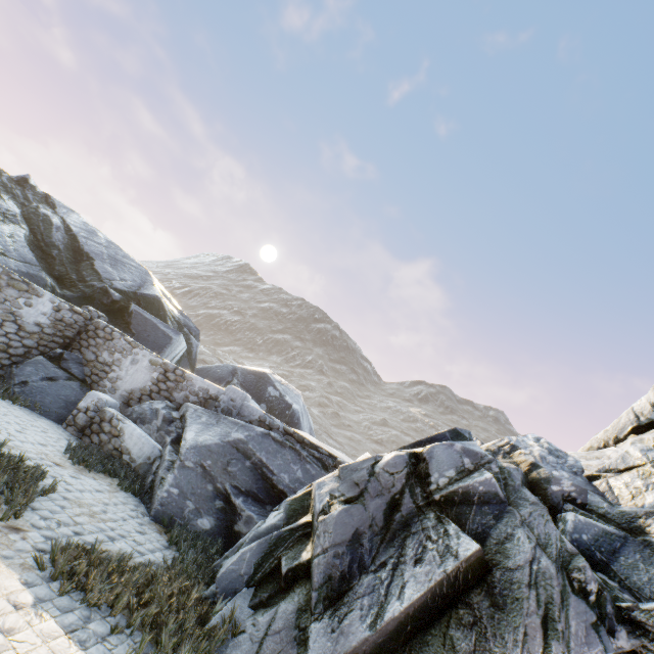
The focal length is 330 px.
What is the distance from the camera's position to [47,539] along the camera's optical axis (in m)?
4.62

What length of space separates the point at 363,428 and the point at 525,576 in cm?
5727

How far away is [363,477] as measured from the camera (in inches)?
212

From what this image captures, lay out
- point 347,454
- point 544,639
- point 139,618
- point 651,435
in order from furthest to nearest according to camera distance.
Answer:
point 347,454
point 651,435
point 139,618
point 544,639

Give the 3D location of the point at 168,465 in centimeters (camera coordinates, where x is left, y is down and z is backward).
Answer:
(378, 330, -779)

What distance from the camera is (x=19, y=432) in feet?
24.2

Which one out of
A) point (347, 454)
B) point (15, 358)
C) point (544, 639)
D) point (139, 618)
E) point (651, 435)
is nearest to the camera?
point (544, 639)

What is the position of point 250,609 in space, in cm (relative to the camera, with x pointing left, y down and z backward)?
(109, 405, -469)

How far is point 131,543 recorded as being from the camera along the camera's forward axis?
5.63 meters

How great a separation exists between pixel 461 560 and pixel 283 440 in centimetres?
553

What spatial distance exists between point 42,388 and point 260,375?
38.2ft

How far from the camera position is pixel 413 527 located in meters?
4.72

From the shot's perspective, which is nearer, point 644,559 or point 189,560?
point 644,559

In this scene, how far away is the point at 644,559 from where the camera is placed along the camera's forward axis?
402cm

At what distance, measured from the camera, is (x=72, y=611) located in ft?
12.2

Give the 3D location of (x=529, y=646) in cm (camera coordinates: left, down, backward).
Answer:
(-201, 316, -324)

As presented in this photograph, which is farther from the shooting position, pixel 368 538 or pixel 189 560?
pixel 189 560

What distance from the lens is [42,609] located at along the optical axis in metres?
3.54

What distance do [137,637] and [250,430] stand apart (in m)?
4.81

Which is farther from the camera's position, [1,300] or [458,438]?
[1,300]

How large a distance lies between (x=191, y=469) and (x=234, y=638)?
383 centimetres

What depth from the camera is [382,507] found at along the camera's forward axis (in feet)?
16.4

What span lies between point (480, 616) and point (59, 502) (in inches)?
261
